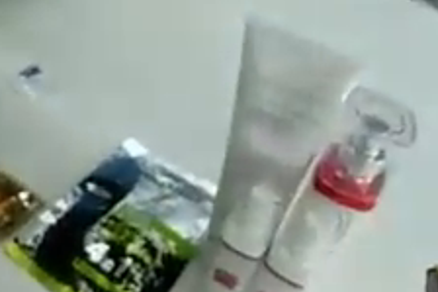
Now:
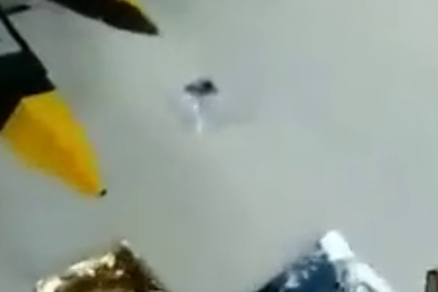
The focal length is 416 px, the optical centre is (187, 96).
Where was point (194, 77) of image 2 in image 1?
[25, 65]
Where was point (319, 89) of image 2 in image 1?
[116, 59]
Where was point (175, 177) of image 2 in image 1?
[20, 126]
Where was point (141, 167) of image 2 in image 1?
out of view
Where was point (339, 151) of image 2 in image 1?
[132, 94]
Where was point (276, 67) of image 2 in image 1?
[83, 50]
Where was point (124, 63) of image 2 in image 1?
out of view
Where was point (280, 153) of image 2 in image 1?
[90, 101]
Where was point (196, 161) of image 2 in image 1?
[33, 114]
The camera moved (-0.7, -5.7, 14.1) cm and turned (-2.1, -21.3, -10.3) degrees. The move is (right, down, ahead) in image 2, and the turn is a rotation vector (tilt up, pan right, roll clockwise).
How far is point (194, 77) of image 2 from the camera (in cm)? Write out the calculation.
Same point in image 1: (25, 65)
Lens distortion: too large to triangulate
Estimated depth ~ 36.0 cm
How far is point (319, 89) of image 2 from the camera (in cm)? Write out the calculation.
Same point in image 1: (116, 59)
Lens distortion: too large to triangulate
Estimated depth ~ 36.0 cm
